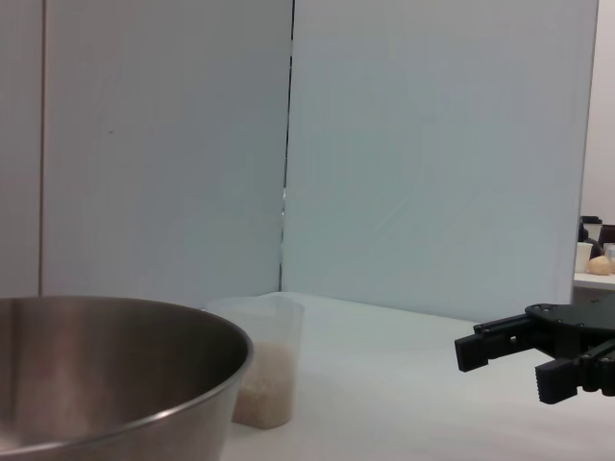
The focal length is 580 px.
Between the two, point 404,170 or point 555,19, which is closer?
point 555,19

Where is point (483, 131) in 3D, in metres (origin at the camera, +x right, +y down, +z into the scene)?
(0.224, -0.125, 0.723)

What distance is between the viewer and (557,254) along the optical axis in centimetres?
68.9

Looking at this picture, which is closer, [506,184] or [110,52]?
[110,52]

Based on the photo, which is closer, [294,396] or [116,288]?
[294,396]

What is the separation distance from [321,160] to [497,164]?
9.43 inches

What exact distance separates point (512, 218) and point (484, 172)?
66 millimetres

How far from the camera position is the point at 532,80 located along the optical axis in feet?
2.275

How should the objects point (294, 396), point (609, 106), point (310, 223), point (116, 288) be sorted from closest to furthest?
1. point (294, 396)
2. point (116, 288)
3. point (310, 223)
4. point (609, 106)

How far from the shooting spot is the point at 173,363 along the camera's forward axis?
12.25 inches

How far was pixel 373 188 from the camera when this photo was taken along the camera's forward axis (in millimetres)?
795

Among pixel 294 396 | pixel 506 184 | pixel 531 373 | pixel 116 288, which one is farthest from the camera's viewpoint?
pixel 506 184

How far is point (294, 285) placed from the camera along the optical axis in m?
0.861

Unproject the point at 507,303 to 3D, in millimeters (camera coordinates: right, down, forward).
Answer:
(252, 86, 719)

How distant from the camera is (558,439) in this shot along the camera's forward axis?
396 millimetres

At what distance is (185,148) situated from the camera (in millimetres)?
676

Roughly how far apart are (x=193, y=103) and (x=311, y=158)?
0.216 metres

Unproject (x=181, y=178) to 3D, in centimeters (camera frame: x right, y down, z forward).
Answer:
(-13.8, -6.3, 67.4)

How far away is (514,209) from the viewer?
0.710m

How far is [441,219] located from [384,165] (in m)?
0.105

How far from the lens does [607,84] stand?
6.961 ft

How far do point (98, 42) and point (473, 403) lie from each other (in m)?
0.465

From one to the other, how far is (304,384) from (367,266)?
1.126ft
